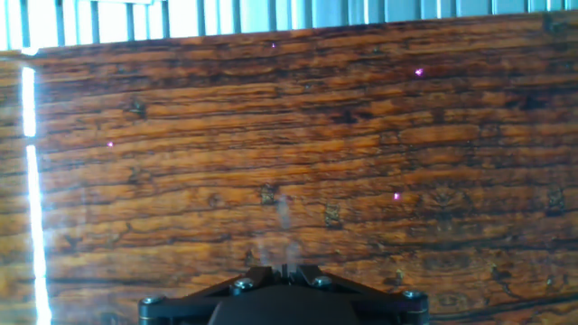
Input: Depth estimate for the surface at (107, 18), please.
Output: 46.0 cm
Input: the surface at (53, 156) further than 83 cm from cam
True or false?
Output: false
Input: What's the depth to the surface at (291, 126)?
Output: 46.0 cm
